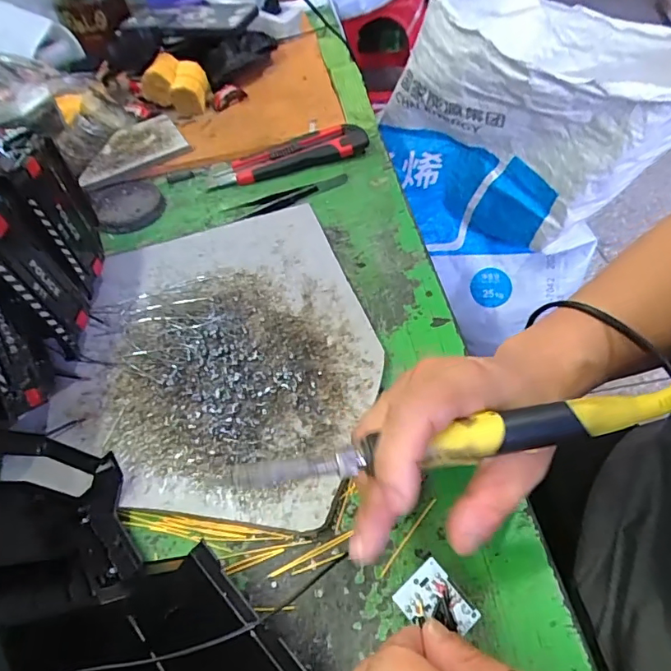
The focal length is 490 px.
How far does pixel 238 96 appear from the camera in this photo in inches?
23.17

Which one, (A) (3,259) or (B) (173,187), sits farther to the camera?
(B) (173,187)

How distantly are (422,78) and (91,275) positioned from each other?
561 mm

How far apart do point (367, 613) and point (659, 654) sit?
153mm

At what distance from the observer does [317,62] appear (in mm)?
646

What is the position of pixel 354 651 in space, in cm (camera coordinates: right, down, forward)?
(1.0, 15.6, 24.2)

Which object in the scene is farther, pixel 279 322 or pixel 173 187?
pixel 173 187

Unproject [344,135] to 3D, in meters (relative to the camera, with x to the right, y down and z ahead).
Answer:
(0.010, -0.204, 0.499)

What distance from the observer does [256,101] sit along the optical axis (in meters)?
0.583

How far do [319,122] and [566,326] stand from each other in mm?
386

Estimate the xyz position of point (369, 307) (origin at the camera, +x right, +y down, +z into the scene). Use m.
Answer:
(0.027, -0.022, 0.382)

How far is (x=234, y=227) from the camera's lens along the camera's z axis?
1.453 feet

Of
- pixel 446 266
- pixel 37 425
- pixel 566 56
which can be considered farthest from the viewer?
pixel 446 266

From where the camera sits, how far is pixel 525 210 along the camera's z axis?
79.2 cm

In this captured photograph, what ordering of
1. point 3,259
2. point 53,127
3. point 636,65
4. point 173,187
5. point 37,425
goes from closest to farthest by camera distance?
point 3,259, point 37,425, point 173,187, point 53,127, point 636,65

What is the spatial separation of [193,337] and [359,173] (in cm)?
24.7

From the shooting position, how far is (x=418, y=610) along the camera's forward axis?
212 millimetres

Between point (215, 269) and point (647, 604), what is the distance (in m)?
0.366

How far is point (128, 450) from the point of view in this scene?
31.0 cm

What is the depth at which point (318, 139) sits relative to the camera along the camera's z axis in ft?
1.642

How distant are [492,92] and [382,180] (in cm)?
28.9

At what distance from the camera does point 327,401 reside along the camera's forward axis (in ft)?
1.043

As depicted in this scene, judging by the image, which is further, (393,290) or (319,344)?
(393,290)
